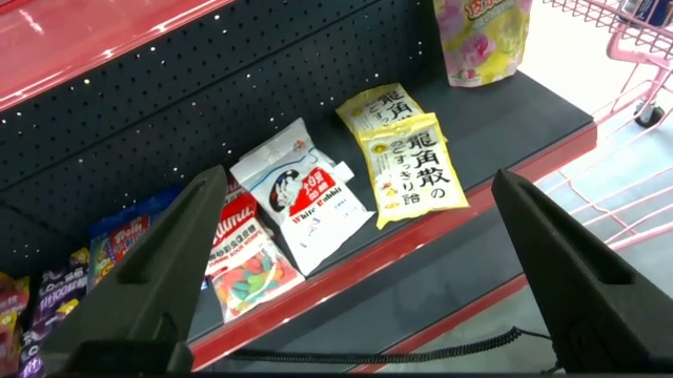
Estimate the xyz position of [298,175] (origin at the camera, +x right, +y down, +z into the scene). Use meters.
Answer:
(-0.060, -0.034, 0.545)

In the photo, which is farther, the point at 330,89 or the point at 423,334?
the point at 423,334

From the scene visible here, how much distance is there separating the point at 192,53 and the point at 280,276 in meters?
0.350

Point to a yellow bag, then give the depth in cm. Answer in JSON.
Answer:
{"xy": [413, 167], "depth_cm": 53.0}

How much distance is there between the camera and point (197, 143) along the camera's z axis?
1.963ft

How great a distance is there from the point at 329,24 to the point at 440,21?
184mm

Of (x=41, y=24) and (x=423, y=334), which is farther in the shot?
(x=423, y=334)

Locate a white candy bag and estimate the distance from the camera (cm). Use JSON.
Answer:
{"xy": [305, 200], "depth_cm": 52.7}

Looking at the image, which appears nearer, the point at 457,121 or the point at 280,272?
the point at 280,272

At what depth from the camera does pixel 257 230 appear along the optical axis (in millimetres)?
506

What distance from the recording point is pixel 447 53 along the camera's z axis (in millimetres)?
602

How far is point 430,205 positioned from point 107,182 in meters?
0.528

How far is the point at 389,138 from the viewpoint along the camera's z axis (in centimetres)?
58.0

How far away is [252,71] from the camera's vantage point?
1.821ft

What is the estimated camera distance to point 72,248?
2.066ft

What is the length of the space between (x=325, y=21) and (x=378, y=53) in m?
0.121

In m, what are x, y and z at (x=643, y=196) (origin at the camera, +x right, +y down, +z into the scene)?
(0.831, -0.003, 0.936)

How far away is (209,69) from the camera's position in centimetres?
52.7

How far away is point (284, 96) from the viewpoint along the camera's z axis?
1.986 ft
